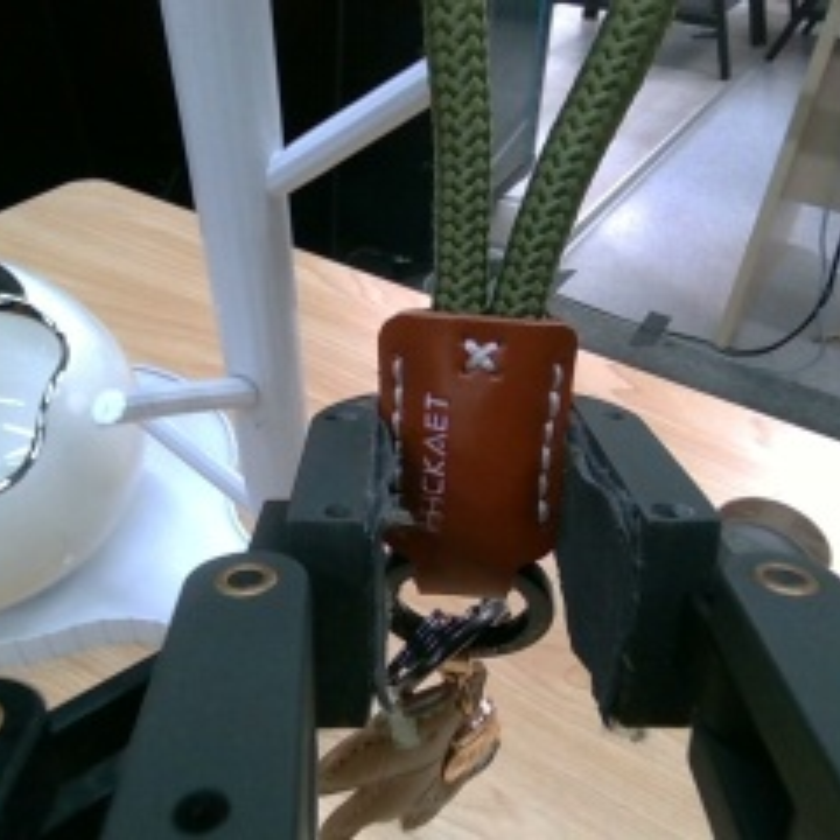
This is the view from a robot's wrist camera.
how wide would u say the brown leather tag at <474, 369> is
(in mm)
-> 20mm
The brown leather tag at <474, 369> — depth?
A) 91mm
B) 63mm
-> A) 91mm
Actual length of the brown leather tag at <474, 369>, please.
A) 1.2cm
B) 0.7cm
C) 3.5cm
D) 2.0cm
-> C) 3.5cm
